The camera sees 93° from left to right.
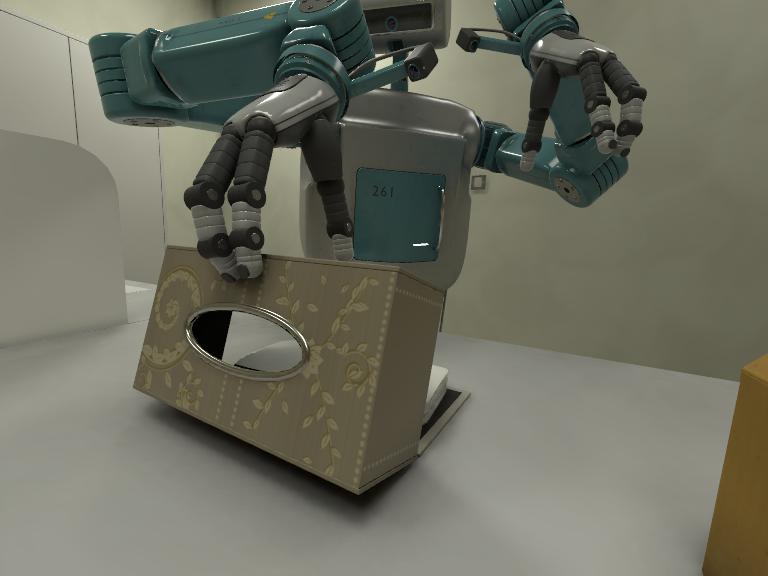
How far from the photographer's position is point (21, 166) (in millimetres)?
395

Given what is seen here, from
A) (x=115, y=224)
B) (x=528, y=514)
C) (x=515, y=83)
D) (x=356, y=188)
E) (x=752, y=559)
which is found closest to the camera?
(x=752, y=559)

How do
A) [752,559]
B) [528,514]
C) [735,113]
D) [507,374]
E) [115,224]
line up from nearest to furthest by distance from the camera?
[752,559], [528,514], [507,374], [115,224], [735,113]

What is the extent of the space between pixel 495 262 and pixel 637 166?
845mm

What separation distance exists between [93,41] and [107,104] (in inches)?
2.52

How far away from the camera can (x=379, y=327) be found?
180 mm

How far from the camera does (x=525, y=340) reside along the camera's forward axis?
86.40 inches

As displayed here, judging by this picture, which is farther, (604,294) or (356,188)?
(604,294)

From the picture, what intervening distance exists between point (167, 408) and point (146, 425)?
25 millimetres

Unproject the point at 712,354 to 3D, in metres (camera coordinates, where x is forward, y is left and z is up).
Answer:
(1.798, -1.619, -0.328)

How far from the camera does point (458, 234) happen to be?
0.860 metres

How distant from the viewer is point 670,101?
175.1 cm

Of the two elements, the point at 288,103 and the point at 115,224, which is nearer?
the point at 288,103

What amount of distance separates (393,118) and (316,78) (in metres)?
0.494

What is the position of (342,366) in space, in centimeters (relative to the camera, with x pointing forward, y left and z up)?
(18.6, 2.1, -4.0)

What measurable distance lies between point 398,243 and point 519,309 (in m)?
1.625

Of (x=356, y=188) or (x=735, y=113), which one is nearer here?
(x=356, y=188)

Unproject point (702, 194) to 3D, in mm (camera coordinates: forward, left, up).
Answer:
(1740, -1519, 446)

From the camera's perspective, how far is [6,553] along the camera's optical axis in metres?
0.157

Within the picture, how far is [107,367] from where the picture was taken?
0.358 meters

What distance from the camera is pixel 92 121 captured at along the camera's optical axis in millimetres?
1931

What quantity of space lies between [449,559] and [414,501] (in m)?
0.037

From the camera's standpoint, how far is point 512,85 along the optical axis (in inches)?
80.88
